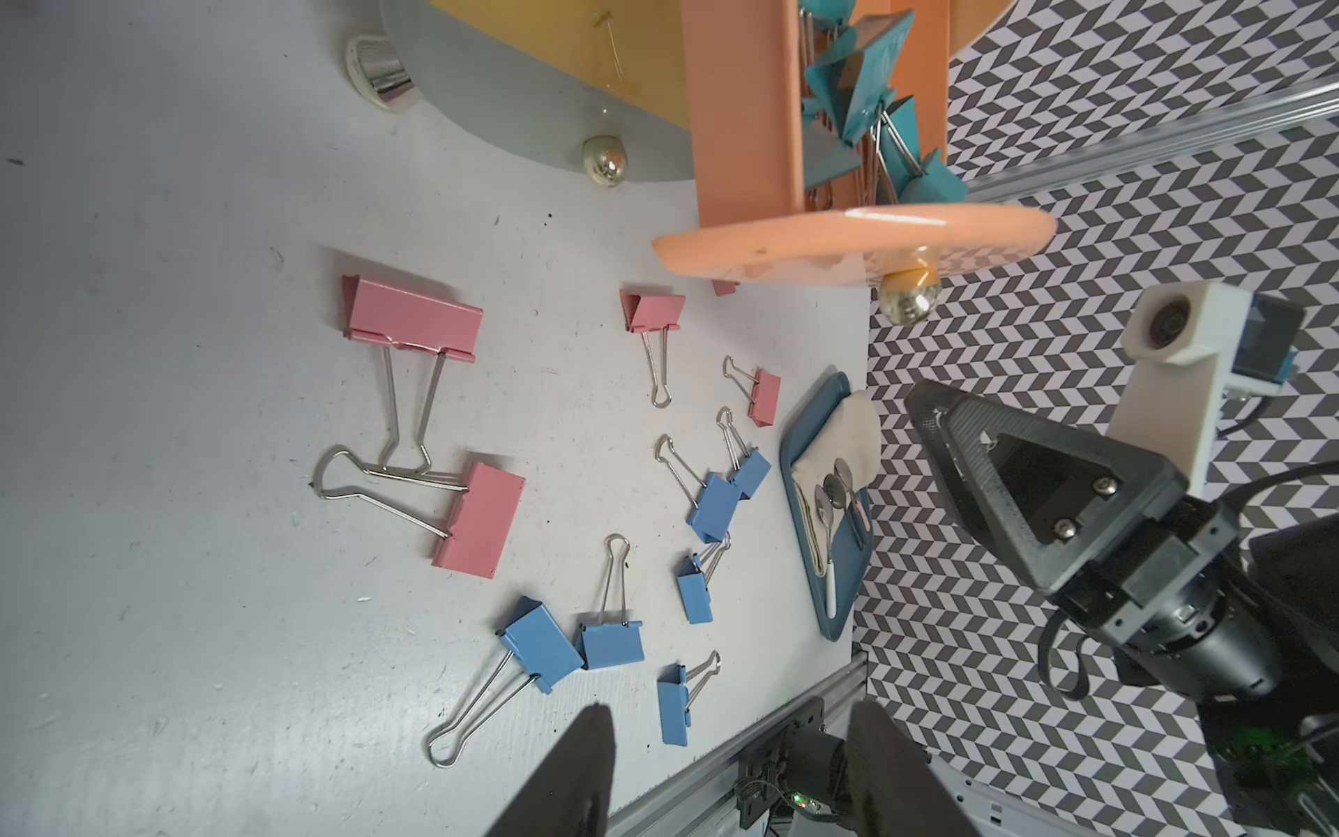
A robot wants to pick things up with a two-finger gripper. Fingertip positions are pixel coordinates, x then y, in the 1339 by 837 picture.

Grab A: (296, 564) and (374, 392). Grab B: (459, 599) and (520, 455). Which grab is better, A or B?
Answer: B

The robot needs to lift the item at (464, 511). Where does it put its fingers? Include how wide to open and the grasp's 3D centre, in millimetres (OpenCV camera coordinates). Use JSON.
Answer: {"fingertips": [[434, 608], [509, 437]], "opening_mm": 89, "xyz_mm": [-122, 38, 249]}

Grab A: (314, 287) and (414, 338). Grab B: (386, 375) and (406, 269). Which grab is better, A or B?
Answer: B

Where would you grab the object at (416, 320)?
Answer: [[412, 377], [418, 276]]

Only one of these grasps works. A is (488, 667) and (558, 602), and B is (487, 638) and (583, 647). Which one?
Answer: A

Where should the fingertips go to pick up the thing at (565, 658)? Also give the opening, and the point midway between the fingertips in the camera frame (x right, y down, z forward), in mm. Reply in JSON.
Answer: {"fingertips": [[499, 684], [564, 614]], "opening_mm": 51, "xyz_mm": [-101, 114, 279]}

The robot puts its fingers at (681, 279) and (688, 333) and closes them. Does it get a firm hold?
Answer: No

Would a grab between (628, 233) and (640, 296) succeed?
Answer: No

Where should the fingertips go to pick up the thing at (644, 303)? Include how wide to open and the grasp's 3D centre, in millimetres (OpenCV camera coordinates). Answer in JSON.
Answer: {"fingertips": [[614, 302], [682, 321]], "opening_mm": 78, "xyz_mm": [-40, -95, 364]}

